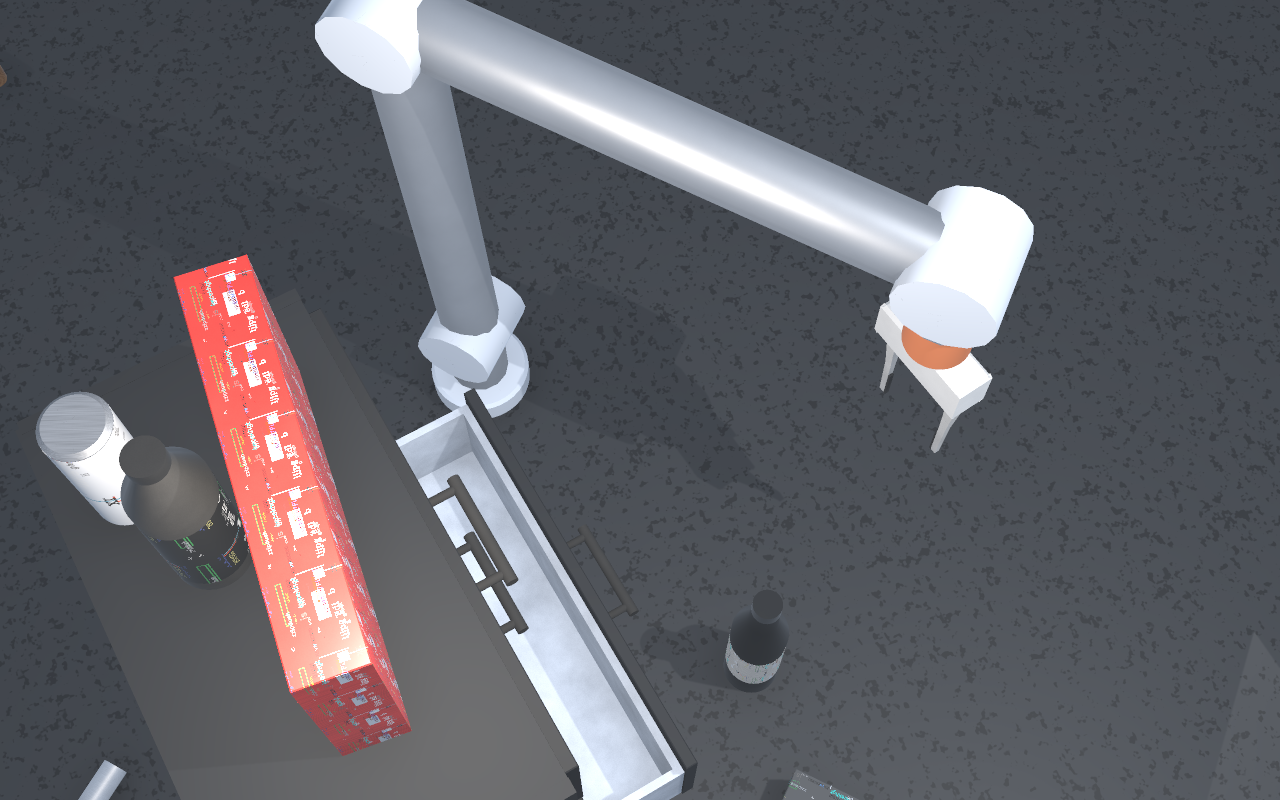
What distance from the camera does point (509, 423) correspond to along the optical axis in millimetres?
1797

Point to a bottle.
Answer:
(756, 643)

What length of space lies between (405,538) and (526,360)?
674mm

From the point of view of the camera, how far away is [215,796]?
105.8 centimetres

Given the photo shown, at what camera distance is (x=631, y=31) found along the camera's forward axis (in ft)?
6.71

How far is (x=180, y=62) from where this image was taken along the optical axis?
2018 millimetres

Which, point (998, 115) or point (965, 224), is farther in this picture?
point (998, 115)

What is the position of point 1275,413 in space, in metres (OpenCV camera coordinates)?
(0.766, 0.016, 1.809)

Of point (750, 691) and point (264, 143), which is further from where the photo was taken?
point (264, 143)

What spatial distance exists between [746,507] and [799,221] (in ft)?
2.08

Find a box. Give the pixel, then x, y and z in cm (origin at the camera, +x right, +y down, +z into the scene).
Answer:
(290, 510), at (-22.2, 7.0, 95.2)

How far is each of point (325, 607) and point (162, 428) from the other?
32.8 cm

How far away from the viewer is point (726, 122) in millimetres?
1186

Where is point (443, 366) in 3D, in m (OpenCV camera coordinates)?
(-0.224, -0.038, 1.711)

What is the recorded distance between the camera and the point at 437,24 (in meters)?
1.19

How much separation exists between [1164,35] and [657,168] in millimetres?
1150

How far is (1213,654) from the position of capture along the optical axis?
168.3 centimetres

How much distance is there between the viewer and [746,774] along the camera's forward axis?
5.326ft
